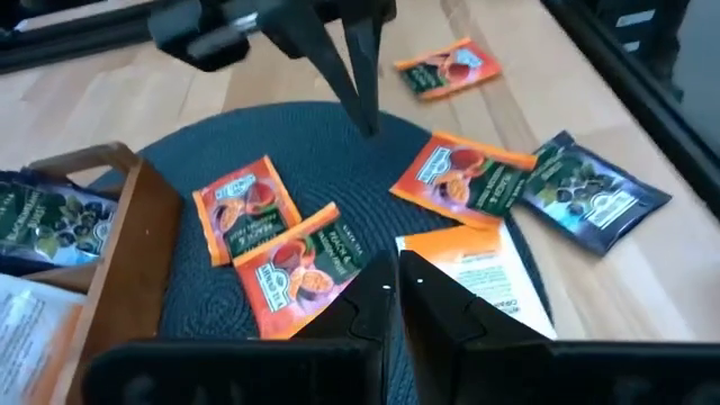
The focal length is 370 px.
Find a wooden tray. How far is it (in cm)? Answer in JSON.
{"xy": [120, 281], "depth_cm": 20.3}
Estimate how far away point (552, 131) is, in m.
0.26
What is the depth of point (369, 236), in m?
0.23
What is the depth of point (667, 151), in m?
0.23
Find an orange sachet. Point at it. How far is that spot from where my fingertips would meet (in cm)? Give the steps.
Where the fingertips would meet: at (396, 269), depth ≈ 11.0 cm
Orange sachet: at (464, 179), depth ≈ 24.1 cm
Forward = object depth - fingertip depth = 24.1 - 11.0 = 13.1 cm
Right of the fingertips ≈ 5.7 cm
Down from the fingertips ≈ -3.7 cm
Total distance = √(forward² + right² + down²) = √(13.1² + 5.7² + (-3.7)²) = 14.8 cm
